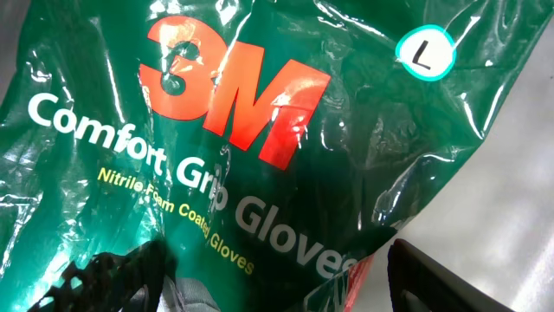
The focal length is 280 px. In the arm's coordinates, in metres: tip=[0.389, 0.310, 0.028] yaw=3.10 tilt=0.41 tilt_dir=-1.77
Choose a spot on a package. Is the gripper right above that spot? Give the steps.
Package: pixel (251, 130)
Where the gripper would land: (274, 253)
Error right in the image ~ -0.009 m
Error up in the image ~ 0.043 m
Image right, in the arm's axes = (cos(yaw), sin(yaw)) = (cos(3.10), sin(3.10)) = (-0.999, 0.042)
Image up, in the arm's axes = (-sin(yaw), cos(yaw)) = (-0.042, -0.999)
Move = error right * image right + error up * image up = -0.009 * (-0.999, 0.042) + 0.043 * (-0.042, -0.999) = (0.007, -0.043) m
Goal = tip + move = (0.389, 0.310) + (0.007, -0.043) = (0.396, 0.267) m
Length of the move = sqrt(0.007**2 + (-0.043)**2) = 0.044 m
Lined up (within 0.02 m)? 0.044 >= 0.02, so no
